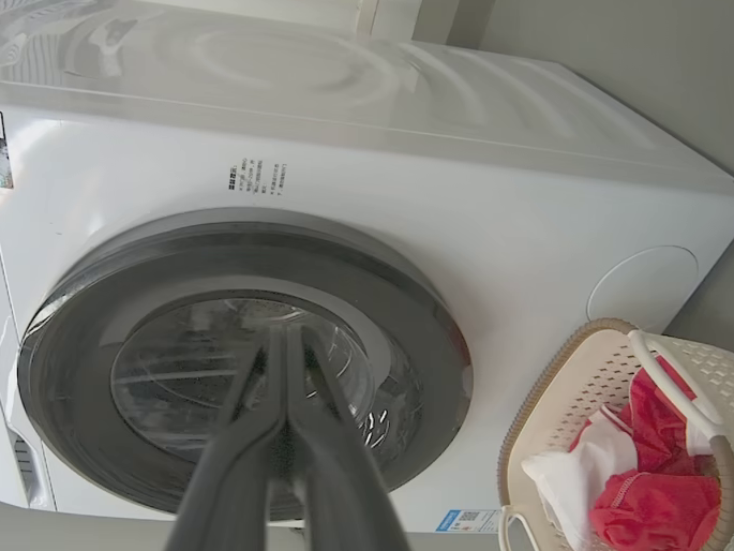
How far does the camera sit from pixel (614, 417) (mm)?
597 millimeters

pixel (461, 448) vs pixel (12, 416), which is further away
Pixel (461, 448)

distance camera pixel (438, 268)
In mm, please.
513 millimeters

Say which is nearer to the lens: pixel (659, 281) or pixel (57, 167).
Pixel (57, 167)

